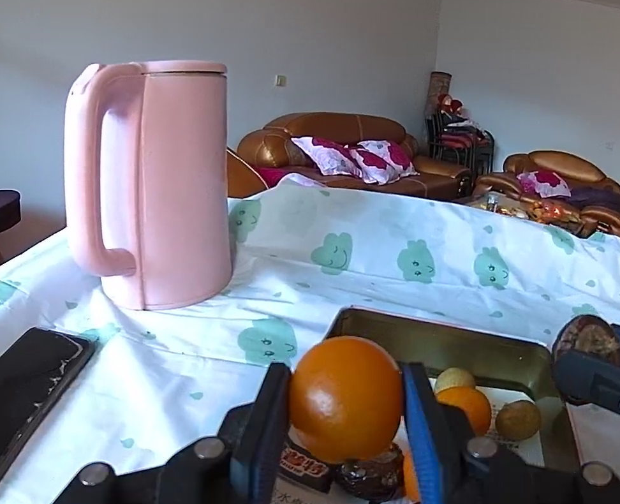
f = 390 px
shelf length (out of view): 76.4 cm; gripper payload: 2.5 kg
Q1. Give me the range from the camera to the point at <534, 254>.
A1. 43 centimeters.

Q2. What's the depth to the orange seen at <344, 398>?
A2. 10 centimeters.

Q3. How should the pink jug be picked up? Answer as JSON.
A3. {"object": "pink jug", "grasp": "hold it by the side handle", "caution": "keep it upright in case it holds liquid"}

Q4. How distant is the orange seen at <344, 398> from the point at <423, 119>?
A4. 487 centimeters.

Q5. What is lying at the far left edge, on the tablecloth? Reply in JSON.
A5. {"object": "black smartphone"}

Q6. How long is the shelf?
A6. 76.4 cm

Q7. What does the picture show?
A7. A gripper holds an orange above a metal tray of fruit on a table with a white and green patterned cloth, with a pink kettle-like jug and a phone nearby and brown sofas in the background.

